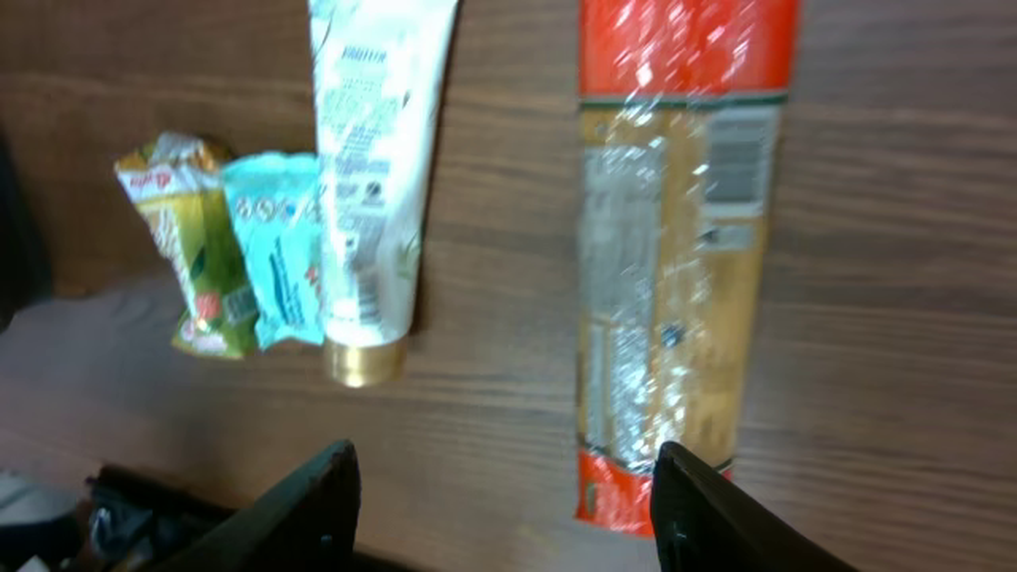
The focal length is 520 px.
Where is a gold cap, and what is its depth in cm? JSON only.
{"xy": [358, 366], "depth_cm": 28.7}
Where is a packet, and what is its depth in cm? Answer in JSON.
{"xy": [167, 173], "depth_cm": 29.4}
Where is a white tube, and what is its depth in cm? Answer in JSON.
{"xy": [378, 40], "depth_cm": 24.3}
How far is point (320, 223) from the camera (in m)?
0.26
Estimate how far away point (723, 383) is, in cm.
24.5
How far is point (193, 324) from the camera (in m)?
0.32
